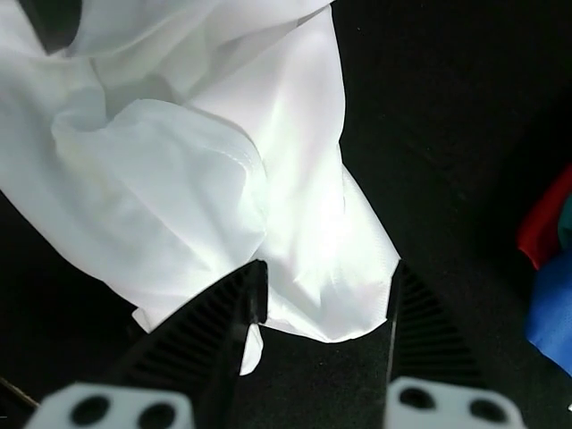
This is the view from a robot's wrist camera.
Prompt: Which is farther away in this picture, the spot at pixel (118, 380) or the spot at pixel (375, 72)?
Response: The spot at pixel (375, 72).

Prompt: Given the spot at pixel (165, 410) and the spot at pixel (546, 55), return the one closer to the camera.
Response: The spot at pixel (165, 410).

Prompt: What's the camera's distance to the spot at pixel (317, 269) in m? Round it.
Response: About 0.24m.

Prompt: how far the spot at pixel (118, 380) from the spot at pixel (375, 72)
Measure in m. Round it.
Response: About 0.23m.

